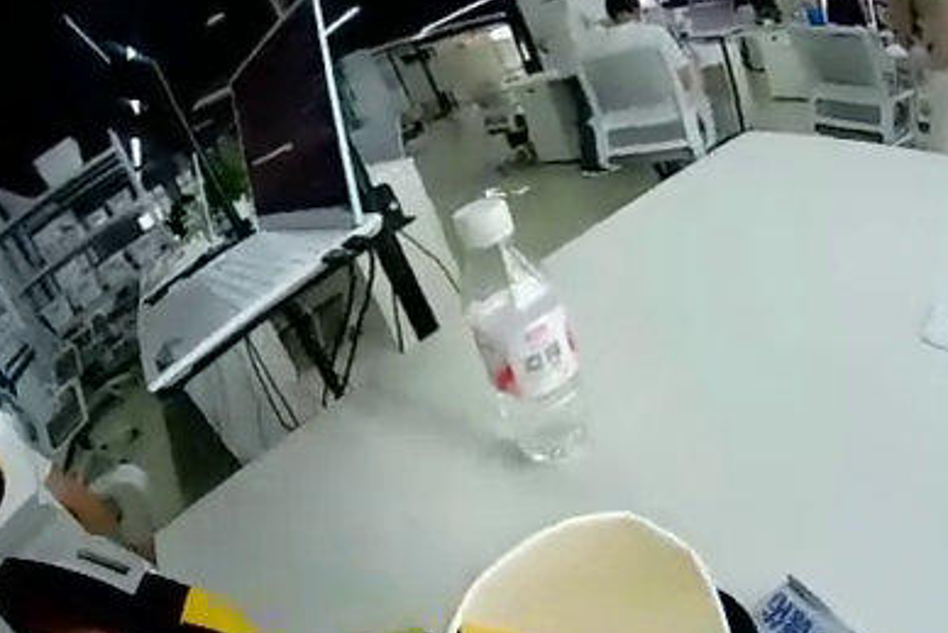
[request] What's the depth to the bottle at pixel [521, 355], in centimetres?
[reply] Somewhere near 29.0cm.
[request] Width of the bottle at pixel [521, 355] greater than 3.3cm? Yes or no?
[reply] Yes.
